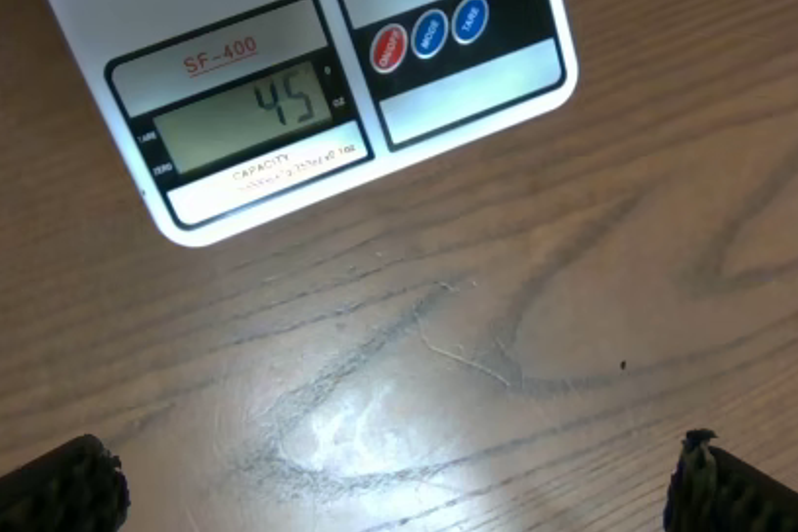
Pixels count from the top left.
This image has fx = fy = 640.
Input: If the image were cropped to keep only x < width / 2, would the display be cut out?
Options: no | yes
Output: no
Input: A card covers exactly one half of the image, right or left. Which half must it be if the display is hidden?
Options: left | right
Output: left
